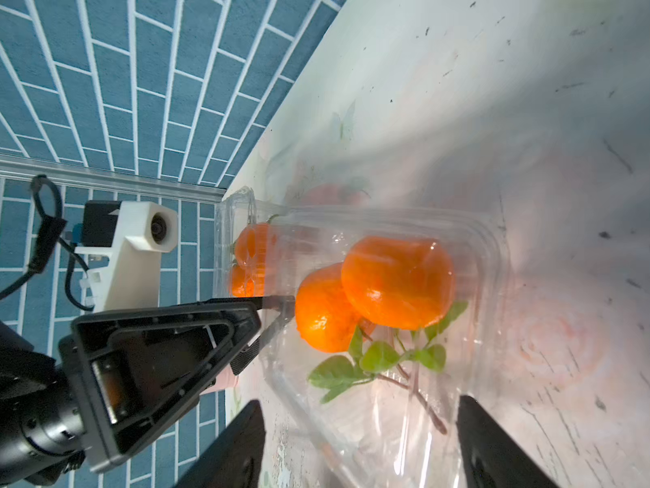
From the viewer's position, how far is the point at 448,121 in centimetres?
17.2

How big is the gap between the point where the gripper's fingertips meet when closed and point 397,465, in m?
0.145

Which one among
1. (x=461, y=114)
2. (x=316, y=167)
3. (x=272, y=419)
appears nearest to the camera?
(x=461, y=114)

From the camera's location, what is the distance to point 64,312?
0.604 m

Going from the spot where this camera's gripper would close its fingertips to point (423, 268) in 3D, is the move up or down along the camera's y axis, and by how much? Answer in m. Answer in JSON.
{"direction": "up", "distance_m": 0.041}

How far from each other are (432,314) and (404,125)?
0.137 metres

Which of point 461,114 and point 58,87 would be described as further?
point 58,87

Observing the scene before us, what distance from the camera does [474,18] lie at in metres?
0.161

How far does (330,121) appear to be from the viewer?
301 mm

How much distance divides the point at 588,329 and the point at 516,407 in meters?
0.051

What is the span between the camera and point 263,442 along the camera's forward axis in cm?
9.6

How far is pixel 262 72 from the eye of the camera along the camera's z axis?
0.407 meters

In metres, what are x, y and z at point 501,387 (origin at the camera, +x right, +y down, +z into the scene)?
(0.094, 0.071, 0.134)

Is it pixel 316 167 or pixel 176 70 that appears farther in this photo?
pixel 176 70

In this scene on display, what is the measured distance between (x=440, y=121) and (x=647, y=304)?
0.139m

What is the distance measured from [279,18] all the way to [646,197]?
37.3cm

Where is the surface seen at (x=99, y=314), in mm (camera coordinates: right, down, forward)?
(-104, 31, 139)

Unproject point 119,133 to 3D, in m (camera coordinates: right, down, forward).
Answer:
(-0.358, -0.181, 0.533)

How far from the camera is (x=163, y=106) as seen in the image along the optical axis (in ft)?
1.549

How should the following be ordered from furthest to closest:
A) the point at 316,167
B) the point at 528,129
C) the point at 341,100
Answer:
the point at 316,167, the point at 341,100, the point at 528,129

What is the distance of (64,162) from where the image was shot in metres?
0.612

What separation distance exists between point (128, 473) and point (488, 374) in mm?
759

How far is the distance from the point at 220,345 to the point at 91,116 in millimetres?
521

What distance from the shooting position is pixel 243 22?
340 mm

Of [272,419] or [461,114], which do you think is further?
[272,419]

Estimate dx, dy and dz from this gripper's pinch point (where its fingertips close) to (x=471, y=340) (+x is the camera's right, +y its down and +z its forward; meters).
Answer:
(0.074, -0.001, 0.056)

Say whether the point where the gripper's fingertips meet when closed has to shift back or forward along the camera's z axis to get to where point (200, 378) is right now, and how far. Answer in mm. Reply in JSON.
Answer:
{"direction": "forward", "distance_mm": 54}
